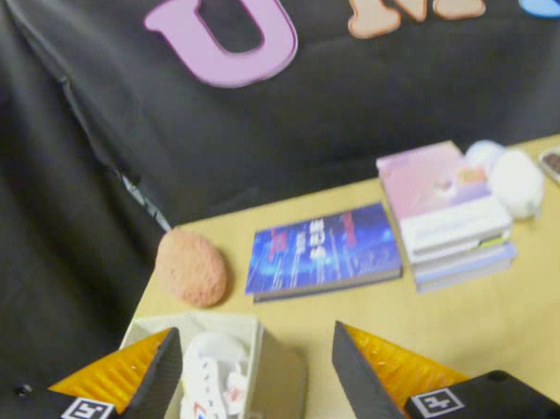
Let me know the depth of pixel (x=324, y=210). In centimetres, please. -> 67.2 cm
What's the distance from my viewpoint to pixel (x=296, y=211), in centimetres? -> 70.7 cm
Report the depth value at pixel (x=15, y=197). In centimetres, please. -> 50.3 cm
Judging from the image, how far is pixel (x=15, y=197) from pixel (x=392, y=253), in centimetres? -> 78.1 cm
